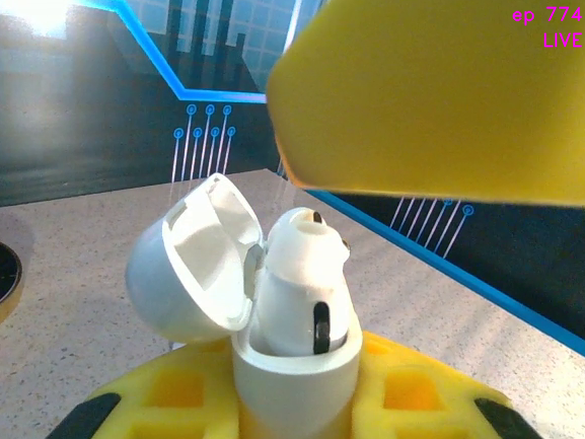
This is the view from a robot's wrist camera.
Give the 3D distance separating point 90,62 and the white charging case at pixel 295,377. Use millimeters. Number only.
540
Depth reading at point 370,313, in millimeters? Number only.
486
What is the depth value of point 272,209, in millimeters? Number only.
665
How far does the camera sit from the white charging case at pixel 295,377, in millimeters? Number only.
55
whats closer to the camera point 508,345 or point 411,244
point 508,345
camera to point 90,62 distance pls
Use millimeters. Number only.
480
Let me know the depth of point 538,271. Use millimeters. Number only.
592
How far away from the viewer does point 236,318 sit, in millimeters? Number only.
60
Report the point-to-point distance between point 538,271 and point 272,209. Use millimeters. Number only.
422
